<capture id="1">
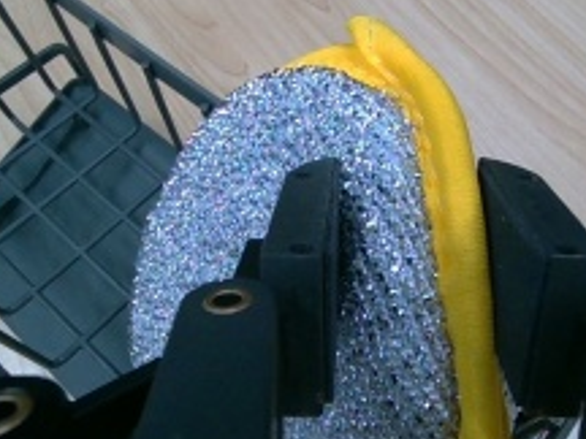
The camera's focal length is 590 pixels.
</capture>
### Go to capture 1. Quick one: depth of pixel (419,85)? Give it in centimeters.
approximately 11.2 centimeters

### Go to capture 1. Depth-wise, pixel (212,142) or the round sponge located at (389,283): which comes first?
the round sponge located at (389,283)

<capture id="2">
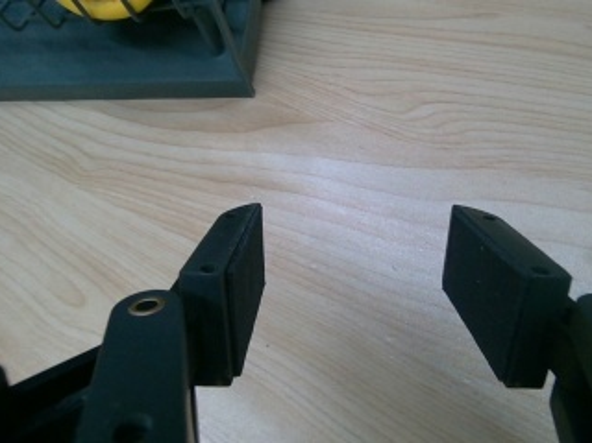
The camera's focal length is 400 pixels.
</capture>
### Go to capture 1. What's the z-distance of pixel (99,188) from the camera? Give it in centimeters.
approximately 25.3 centimeters

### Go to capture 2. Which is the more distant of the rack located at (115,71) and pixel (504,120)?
the rack located at (115,71)

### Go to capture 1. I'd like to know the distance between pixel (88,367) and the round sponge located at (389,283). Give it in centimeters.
approximately 16.9 centimeters

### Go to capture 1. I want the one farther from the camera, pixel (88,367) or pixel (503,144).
pixel (503,144)

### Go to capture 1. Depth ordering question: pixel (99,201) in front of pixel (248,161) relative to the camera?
no

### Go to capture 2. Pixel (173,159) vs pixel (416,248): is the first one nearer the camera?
no

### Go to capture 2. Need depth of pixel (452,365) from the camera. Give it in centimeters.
approximately 14.0 centimeters

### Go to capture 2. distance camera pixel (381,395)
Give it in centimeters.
approximately 14.3 centimeters

